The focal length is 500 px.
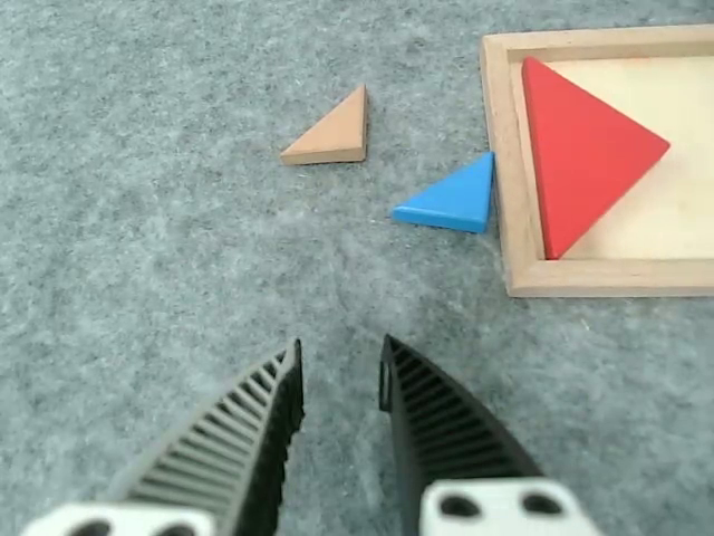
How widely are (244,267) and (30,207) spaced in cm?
10.1

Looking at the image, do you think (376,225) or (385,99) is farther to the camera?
(385,99)

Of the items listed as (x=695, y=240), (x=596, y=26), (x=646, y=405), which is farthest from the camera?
(x=596, y=26)

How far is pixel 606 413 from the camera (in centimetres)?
15.9

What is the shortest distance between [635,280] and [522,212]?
0.043m

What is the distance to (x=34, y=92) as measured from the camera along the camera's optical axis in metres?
0.245

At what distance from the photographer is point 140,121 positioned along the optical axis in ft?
0.756

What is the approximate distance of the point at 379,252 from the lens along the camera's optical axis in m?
0.190

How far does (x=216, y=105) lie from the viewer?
23.1cm

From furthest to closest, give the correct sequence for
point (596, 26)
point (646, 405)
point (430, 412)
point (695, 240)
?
point (596, 26), point (695, 240), point (646, 405), point (430, 412)

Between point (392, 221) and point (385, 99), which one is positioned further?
point (385, 99)

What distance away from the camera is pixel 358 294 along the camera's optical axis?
0.184 meters

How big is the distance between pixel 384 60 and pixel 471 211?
0.313 ft

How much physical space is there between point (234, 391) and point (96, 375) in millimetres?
95

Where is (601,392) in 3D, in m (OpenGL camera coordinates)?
(0.079, -0.039, -0.162)

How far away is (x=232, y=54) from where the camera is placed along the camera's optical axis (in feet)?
0.805

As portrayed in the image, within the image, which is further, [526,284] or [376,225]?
[376,225]

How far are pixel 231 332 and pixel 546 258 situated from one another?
4.52 inches

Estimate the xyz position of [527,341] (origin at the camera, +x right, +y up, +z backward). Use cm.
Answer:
(5.9, -2.4, -17.1)

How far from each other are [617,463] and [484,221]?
87mm

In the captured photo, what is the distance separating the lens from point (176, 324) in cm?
18.4

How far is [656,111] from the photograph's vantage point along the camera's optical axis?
0.205 m

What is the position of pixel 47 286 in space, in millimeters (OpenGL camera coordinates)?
(-118, -7, -196)
